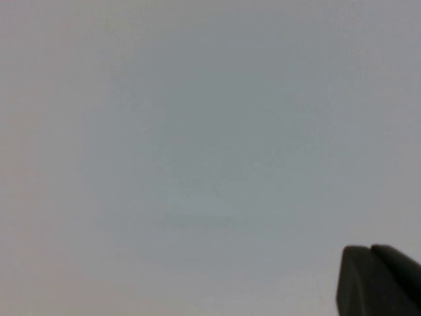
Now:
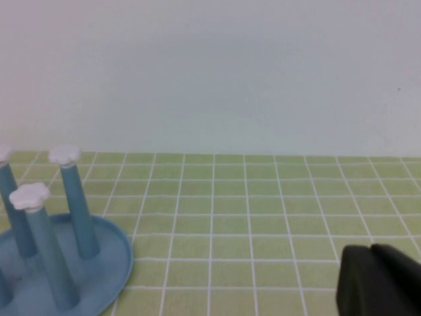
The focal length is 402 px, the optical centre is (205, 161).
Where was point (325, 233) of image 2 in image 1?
out of view
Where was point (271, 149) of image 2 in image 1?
out of view
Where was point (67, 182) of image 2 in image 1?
out of view
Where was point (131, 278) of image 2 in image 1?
out of view
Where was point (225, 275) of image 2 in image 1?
out of view
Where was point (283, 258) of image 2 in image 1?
out of view
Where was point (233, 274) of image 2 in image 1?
out of view
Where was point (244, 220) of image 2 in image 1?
out of view
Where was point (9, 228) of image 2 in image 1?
out of view
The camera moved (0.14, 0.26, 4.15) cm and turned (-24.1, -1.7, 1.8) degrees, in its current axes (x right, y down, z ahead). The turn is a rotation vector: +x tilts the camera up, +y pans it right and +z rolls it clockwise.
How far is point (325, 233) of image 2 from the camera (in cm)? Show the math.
Match in image 1: out of view, so can't triangulate
Estimated depth ≈ 49.7 cm
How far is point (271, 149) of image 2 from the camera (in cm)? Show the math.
Match in image 1: out of view, so can't triangulate
Estimated depth ≈ 64.6 cm
